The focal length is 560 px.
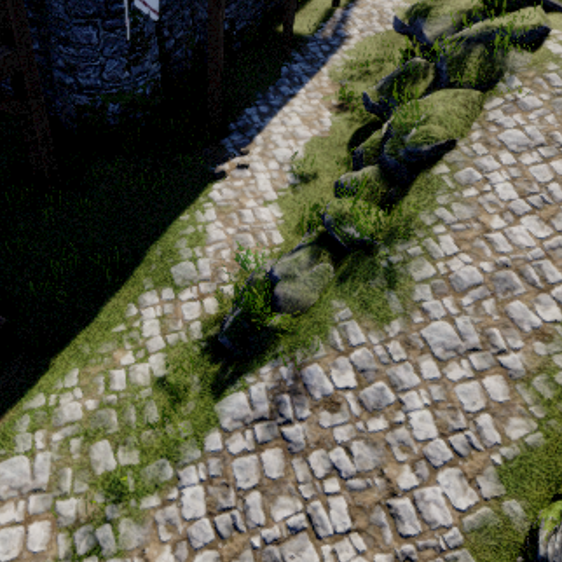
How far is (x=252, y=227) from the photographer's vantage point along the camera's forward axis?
9.99 meters

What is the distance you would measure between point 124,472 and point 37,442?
1.22 meters

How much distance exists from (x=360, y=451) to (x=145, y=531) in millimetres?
2628

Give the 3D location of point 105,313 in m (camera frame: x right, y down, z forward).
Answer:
(-2.82, 0.50, 8.62)

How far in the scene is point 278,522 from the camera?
653 cm

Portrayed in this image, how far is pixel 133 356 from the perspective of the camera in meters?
8.07

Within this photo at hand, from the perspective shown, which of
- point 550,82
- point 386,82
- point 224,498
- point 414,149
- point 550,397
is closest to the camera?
point 224,498

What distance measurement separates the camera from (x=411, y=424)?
7073mm

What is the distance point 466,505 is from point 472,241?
11.8 ft

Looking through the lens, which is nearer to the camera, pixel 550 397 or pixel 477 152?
pixel 550 397

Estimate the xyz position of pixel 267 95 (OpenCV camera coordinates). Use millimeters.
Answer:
(-382, -4616, 13534)

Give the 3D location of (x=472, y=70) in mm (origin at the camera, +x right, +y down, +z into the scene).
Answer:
(3526, -4023, 10923)

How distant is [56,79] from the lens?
36.4 feet

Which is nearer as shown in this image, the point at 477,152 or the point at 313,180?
the point at 477,152

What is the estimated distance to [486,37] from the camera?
37.2 ft

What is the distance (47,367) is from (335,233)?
15.5 ft

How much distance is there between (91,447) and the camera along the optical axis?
701 centimetres

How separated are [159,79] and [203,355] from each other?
6.95 m

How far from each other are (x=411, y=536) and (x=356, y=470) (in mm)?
818

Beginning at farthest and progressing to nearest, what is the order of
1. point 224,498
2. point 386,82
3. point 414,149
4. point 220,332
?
point 386,82
point 414,149
point 220,332
point 224,498

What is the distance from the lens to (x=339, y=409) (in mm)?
7169

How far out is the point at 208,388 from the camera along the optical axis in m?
7.70

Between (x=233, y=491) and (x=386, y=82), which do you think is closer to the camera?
(x=233, y=491)
